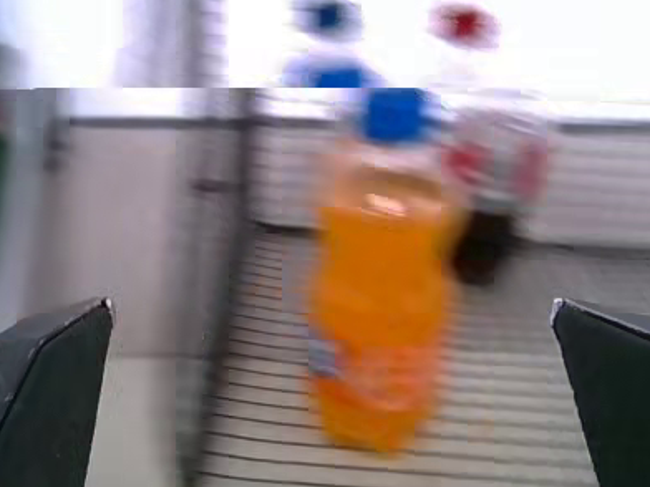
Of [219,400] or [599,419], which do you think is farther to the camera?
[219,400]

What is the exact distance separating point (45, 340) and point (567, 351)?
0.076 meters

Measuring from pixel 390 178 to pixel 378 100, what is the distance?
0.097ft

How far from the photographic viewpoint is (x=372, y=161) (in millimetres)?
256

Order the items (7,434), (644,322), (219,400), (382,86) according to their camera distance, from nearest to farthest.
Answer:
(7,434) < (644,322) < (382,86) < (219,400)

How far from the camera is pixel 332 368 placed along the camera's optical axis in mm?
281

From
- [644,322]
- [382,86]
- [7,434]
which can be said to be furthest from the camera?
[382,86]

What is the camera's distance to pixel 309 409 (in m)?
0.325

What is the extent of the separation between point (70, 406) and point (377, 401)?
0.731 ft

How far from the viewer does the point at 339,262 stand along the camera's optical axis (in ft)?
0.861

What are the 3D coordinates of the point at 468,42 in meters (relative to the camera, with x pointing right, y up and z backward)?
(0.081, 0.115, -0.390)

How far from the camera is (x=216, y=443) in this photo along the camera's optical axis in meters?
0.300

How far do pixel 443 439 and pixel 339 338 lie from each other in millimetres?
84

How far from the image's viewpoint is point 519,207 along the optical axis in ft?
1.434

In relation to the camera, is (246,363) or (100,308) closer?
(100,308)

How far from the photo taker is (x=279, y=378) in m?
0.344

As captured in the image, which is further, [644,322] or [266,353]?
[266,353]

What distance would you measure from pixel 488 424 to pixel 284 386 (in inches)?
4.09

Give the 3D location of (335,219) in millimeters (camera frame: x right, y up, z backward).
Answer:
(4, 9, -257)

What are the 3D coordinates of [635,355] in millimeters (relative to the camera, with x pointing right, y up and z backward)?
(39, -14, -84)

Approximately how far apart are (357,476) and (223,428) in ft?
0.224

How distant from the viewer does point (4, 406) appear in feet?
0.211

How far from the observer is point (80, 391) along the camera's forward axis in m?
0.085
